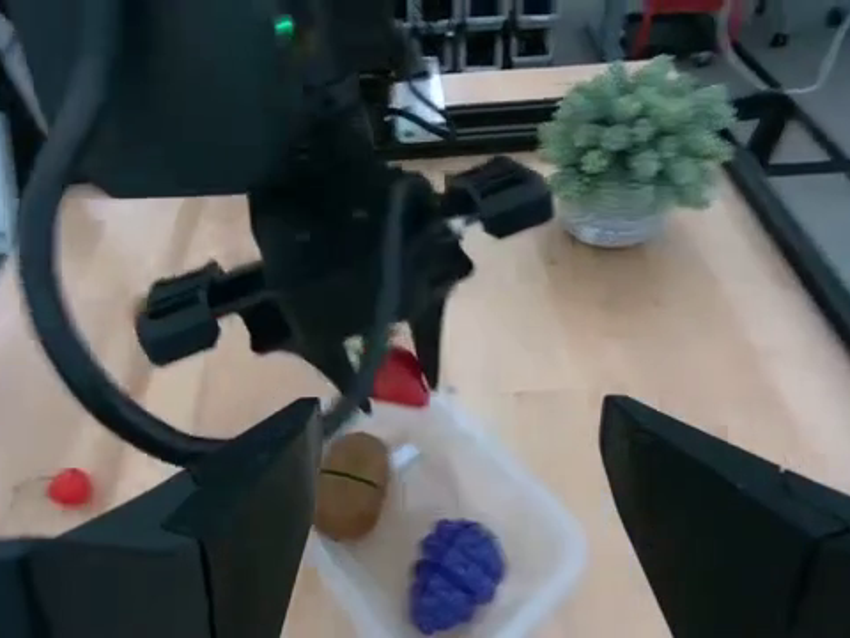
Is the fingertip distance to the brown round fruit shorter than 610 millimeters? Return a boolean. Answer: true
